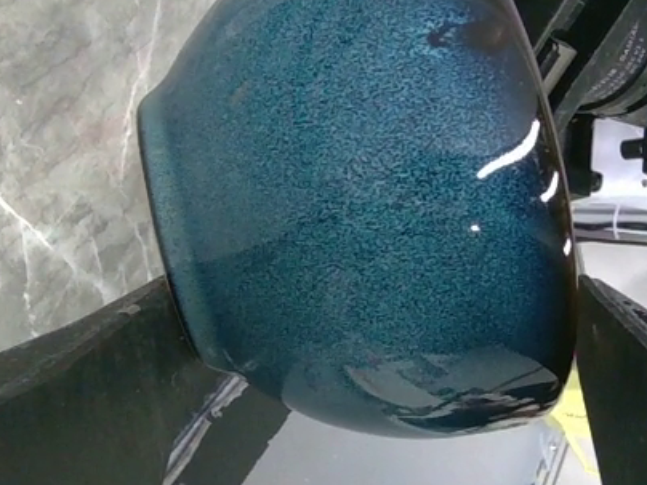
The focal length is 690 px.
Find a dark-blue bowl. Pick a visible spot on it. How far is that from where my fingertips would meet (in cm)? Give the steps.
Where the fingertips would meet: at (387, 289), depth ≈ 14.9 cm
Dark-blue bowl: at (359, 199), depth ≈ 11.0 cm
Forward = object depth - fingertip depth = 11.0 - 14.9 = -3.9 cm
Right of the fingertips ≈ -0.3 cm
Down from the fingertips ≈ -1.9 cm
Straight-line distance = √(forward² + right² + down²) = √((-3.9)² + (-0.3)² + (-1.9)²) = 4.3 cm
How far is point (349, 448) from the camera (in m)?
0.475
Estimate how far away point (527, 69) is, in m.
0.119
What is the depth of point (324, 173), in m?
0.111
